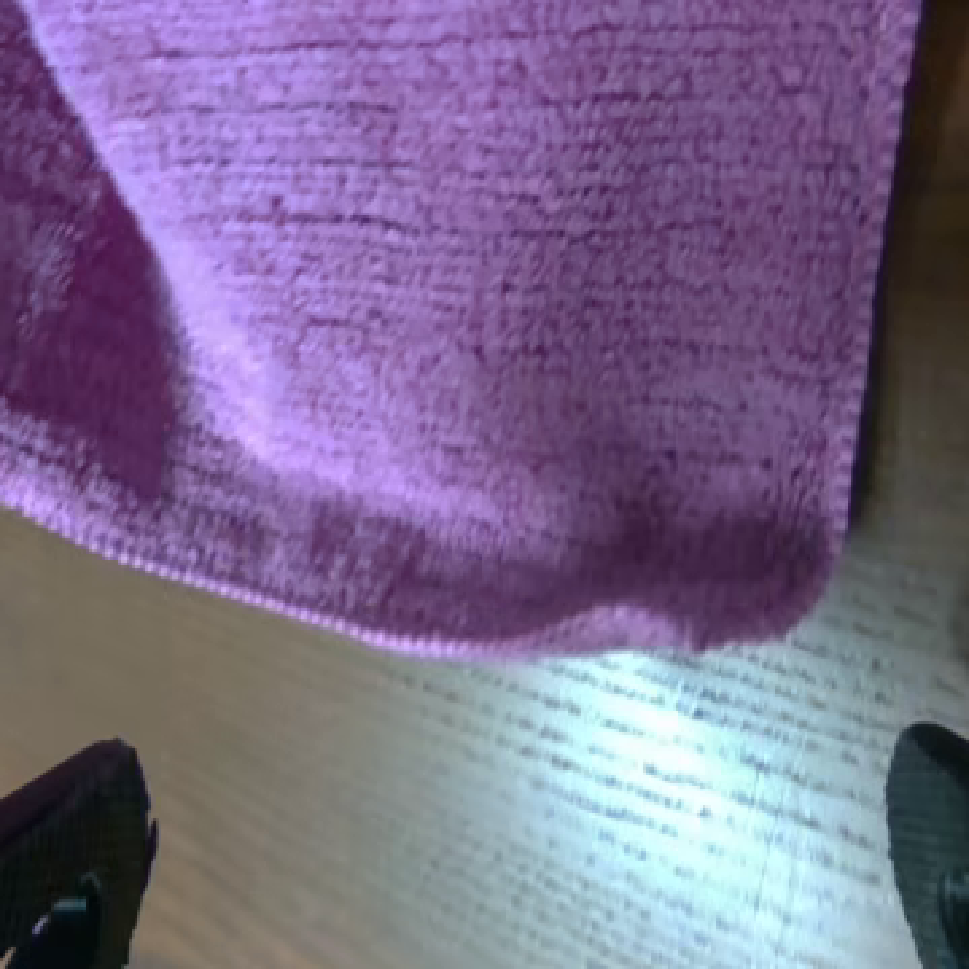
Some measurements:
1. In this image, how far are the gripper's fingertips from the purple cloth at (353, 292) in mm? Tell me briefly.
Roughly 73 mm.
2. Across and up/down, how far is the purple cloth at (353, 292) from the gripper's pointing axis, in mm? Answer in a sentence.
Shift 21 mm left and 43 mm up.
